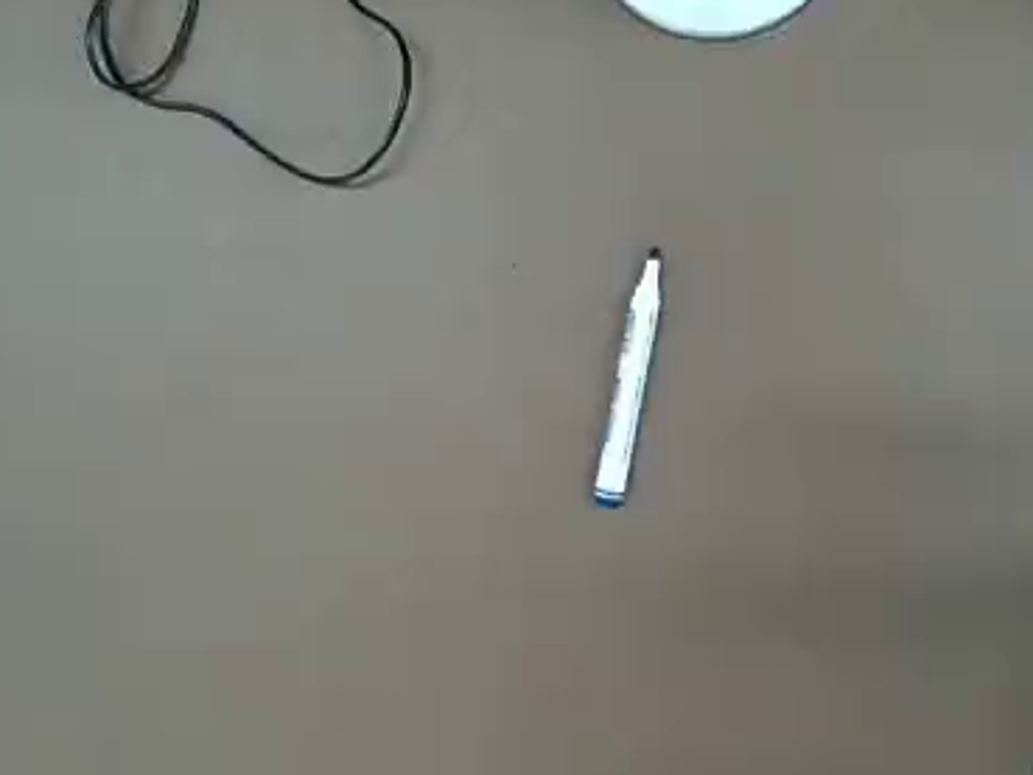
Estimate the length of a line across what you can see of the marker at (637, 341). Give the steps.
Actual size ≈ 13.4 cm
Opposite edges: (607, 504), (655, 251)
Size in the image = √((655 − 607)² + (504 − 251)²) = 258 px
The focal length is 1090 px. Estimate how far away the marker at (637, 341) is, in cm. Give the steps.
Distance from the camera = focal length × actual size / size in the image = 1090 × 13.4 / 258 = 56.6 cm
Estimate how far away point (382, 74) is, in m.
0.551
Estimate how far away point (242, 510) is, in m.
0.582
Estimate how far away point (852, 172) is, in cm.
56.3
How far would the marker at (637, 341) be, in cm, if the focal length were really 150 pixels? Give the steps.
Distance from the camera = focal length × actual size / size in the image = 150 × 13.4 / 258 = 7.8 cm
